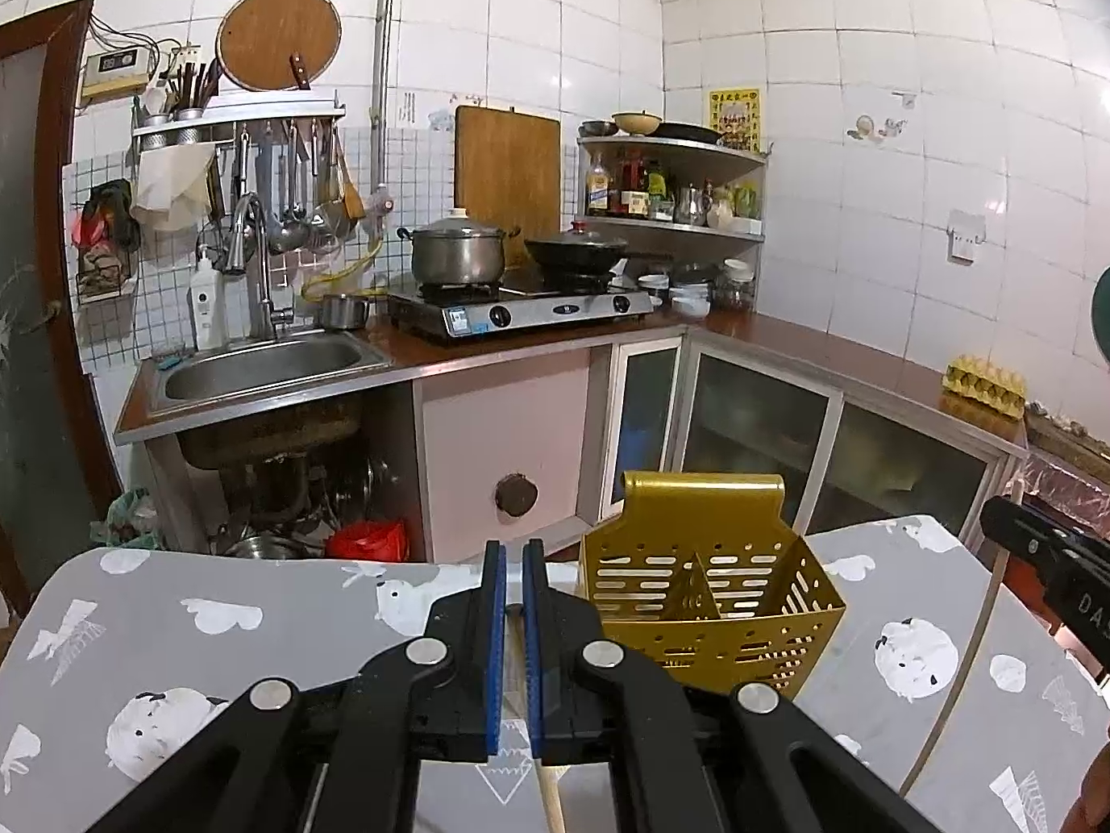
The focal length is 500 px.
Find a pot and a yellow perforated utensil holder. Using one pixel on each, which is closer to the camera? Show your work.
Pot: pixel (586, 253), depth ≈ 136.2 cm
Yellow perforated utensil holder: pixel (698, 576), depth ≈ 28.8 cm
Depths: 28.8 < 136.2
Answer: yellow perforated utensil holder
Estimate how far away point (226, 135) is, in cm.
96.8
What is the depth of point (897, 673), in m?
0.292
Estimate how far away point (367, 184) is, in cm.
130.8
